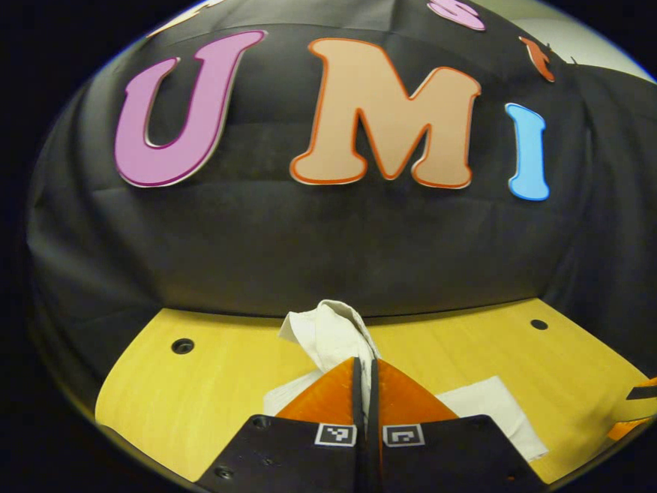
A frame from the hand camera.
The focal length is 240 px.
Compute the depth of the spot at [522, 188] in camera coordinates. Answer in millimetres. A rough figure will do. 386 millimetres
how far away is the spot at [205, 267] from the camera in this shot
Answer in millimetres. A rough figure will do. 407 millimetres
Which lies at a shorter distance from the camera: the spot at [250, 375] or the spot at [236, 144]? The spot at [236, 144]
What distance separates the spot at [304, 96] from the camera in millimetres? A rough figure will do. 283 millimetres
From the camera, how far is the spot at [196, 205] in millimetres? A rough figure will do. 346 millimetres
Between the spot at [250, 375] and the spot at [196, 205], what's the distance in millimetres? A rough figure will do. 345 millimetres
